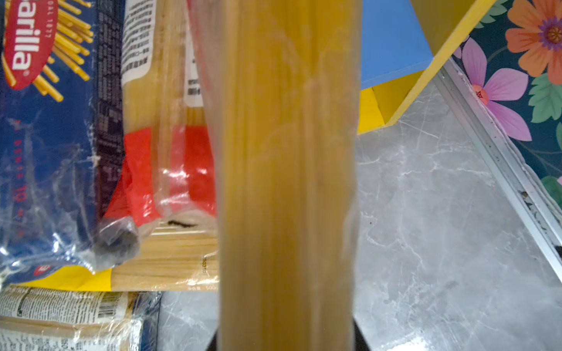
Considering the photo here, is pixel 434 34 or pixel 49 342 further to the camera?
pixel 49 342

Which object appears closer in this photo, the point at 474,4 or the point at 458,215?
the point at 474,4

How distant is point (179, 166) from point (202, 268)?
0.185 m

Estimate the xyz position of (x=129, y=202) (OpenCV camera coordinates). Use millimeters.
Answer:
(-73, 12, 128)

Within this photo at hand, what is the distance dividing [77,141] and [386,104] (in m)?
0.250

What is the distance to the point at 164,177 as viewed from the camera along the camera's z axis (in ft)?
0.394

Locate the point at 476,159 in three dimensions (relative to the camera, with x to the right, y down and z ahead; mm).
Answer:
(204, -16, 268)

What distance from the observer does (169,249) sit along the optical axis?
0.934ft

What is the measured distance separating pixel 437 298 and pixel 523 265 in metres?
0.085

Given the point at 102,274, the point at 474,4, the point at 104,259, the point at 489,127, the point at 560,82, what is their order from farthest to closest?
the point at 489,127 → the point at 102,274 → the point at 560,82 → the point at 104,259 → the point at 474,4

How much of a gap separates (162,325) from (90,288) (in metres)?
0.085

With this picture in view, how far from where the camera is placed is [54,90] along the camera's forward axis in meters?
0.139

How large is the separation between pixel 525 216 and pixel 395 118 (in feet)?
0.511

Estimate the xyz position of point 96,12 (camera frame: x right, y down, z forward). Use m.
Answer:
(-0.113, -0.094, 0.152)

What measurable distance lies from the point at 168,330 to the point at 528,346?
0.355 meters

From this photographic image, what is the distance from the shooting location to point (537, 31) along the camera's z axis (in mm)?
221

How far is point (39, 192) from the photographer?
0.428 ft

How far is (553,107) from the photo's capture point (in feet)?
0.795

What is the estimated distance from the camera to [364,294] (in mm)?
276

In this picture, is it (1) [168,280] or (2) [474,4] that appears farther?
(1) [168,280]

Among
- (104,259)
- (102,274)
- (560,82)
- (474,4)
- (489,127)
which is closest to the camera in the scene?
(474,4)

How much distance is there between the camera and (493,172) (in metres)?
0.266

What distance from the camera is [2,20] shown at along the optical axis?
17.1 cm
